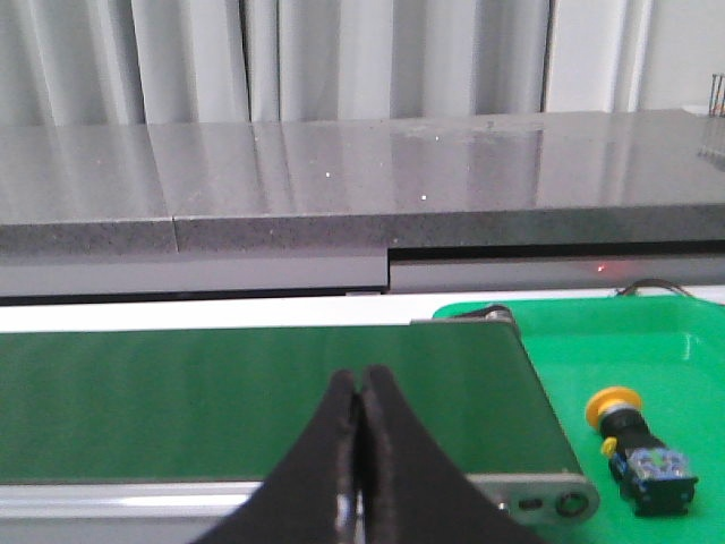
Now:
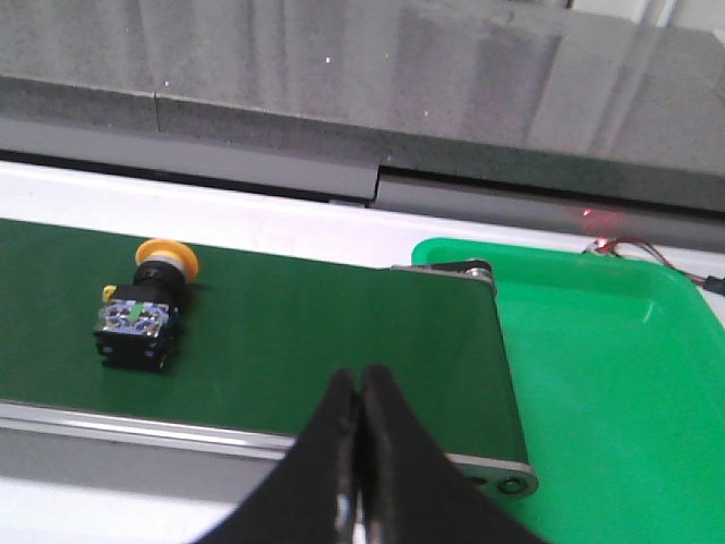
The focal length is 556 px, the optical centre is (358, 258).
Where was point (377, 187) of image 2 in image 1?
[390, 273]
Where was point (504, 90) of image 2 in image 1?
[495, 173]
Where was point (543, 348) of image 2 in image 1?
[585, 392]
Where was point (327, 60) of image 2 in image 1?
[327, 175]
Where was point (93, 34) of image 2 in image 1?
[116, 185]
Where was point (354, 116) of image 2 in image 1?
[356, 209]
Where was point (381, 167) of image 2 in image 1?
[389, 251]
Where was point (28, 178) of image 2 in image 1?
[60, 315]
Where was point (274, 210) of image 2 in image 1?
[293, 309]
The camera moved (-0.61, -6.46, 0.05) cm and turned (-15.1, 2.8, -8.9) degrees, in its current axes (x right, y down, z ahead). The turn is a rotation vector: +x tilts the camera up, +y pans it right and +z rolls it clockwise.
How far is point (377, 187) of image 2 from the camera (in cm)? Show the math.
In image 1: (390, 273)
Lens distortion: small
With the camera's turn undone = (390, 273) rotated by (15.1, -2.8, 8.9) degrees = (372, 127)
Shift in y = 127 − 187 = -60 px
Pixels from centre = 127 − 258 = -131 px
Depth = (focal length × move down − pixels from centre × move ahead) ÷ shift = (556 × (-6.46) − (-131) × 0.05) ÷ (-60) = (-3591.76 − (-6.55)) ÷ (-60) = -3585.21 ÷ (-60) = 59.8 cm
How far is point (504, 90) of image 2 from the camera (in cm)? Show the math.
In image 1: (495, 173)
Lens distortion: small
With the camera's turn undone = (495, 173) rotated by (15.1, -2.8, 8.9) degrees = (499, 38)
Shift in y = 38 − 90 = -52 px
Pixels from centre = 38 − 258 = -220 px
Depth = (focal length × move down − pixels from centre × move ahead) ÷ shift = (556 × (-6.46) − (-220) × 0.05) ÷ (-52) = (-3591.76 − (-11)) ÷ (-52) = -3580.76 ÷ (-52) = 68.9 cm
